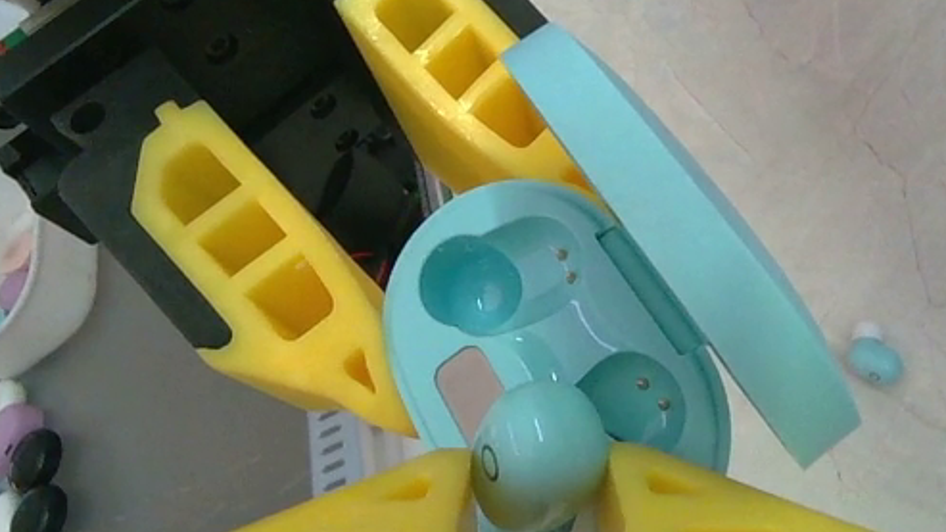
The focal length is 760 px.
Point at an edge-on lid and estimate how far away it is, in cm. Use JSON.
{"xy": [699, 244], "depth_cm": 7.1}
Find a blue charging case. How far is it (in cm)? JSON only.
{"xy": [524, 283], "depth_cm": 11.4}
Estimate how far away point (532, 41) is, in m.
0.083
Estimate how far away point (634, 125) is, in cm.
7.3
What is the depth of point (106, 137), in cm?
11.6
